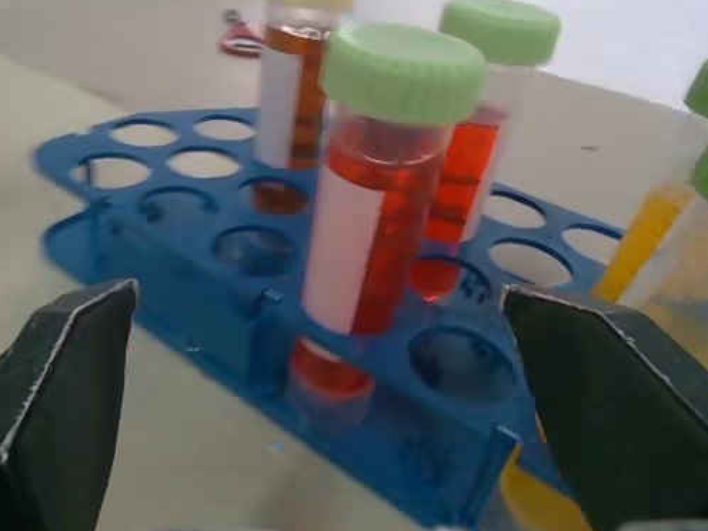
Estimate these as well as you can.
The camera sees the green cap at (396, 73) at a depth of 11.8 centimeters.
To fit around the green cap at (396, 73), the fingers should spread 3.4 centimeters.
